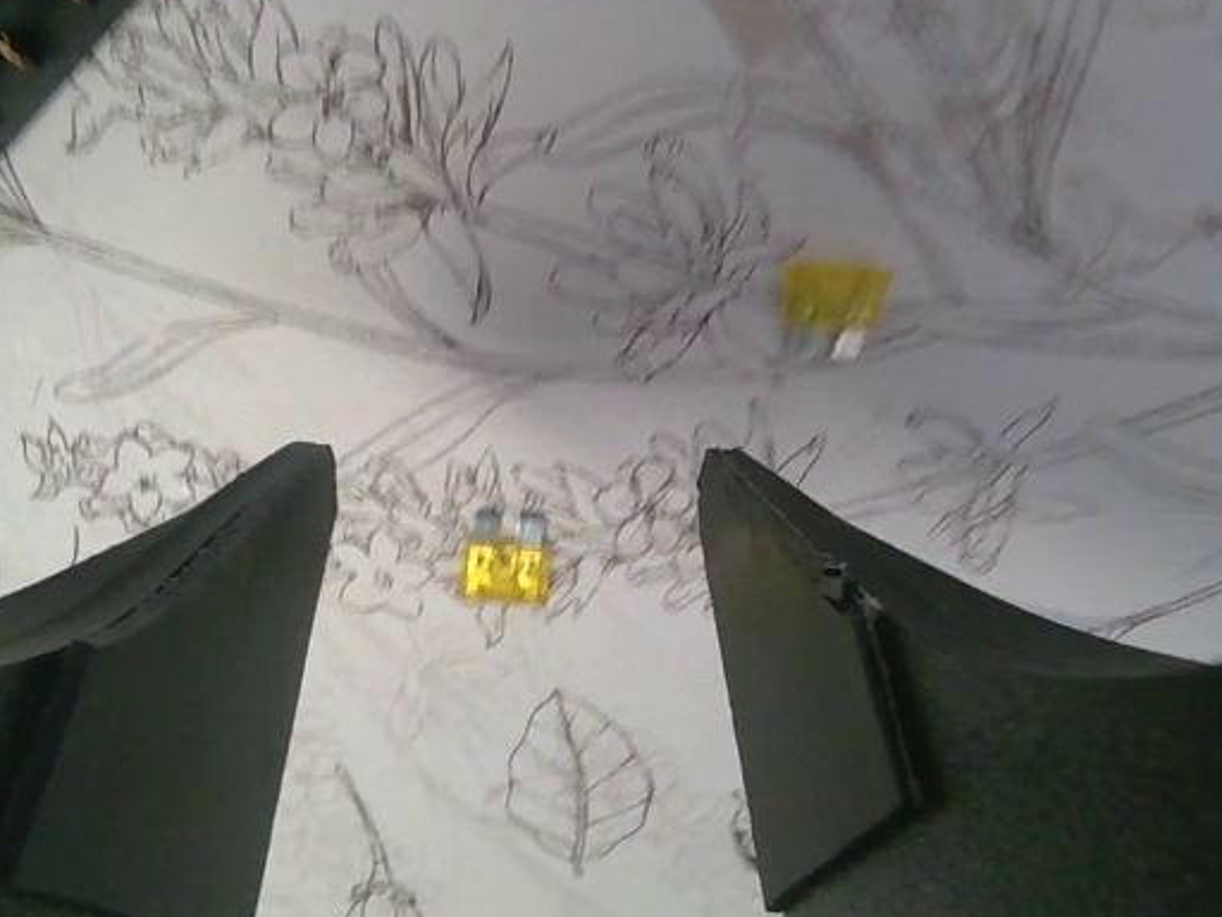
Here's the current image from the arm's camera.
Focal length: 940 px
The loose yellow fuse sits 20 cm from the camera.
The breadth of the loose yellow fuse is about 2 cm.
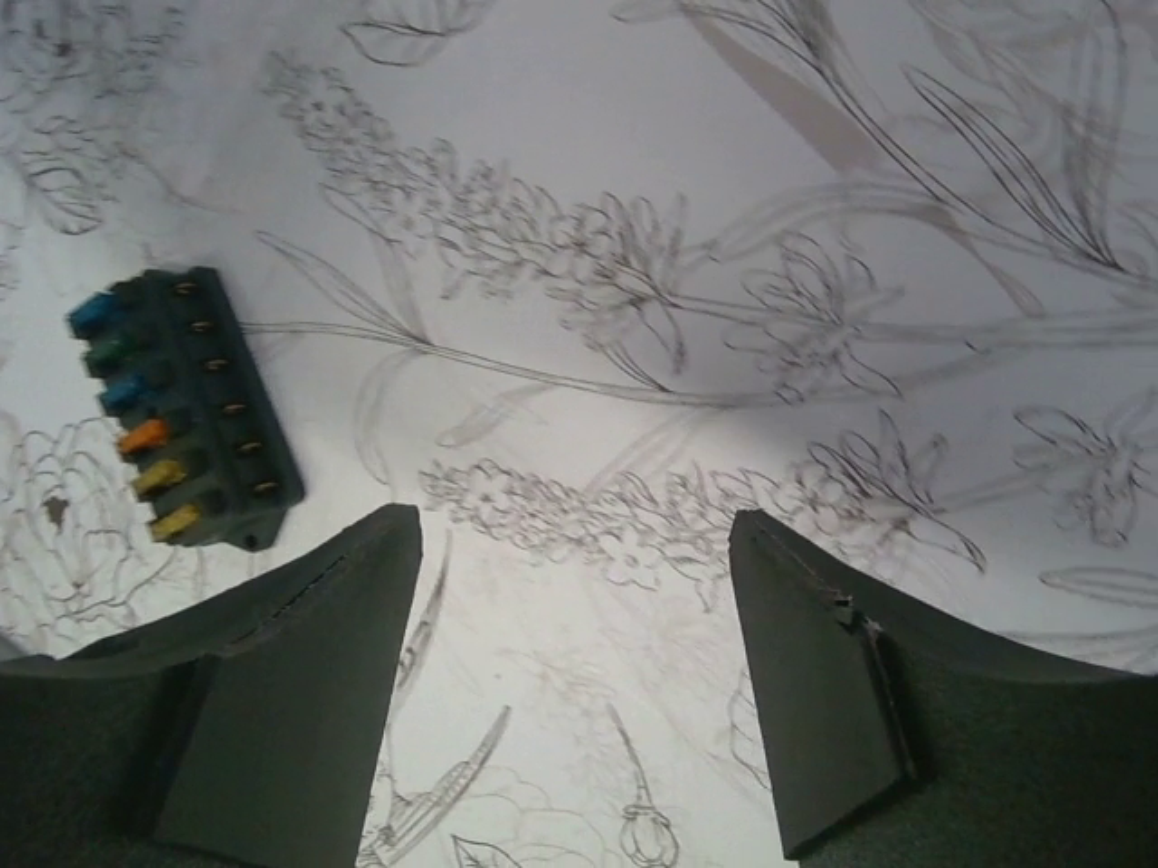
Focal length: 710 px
The fuse box sits 24 cm from the camera.
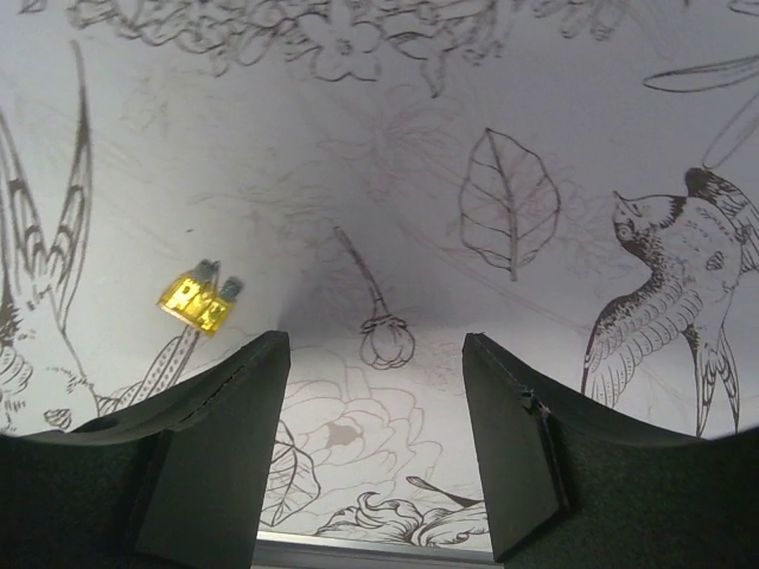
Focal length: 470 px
The mat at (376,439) sits 18 cm from the camera.
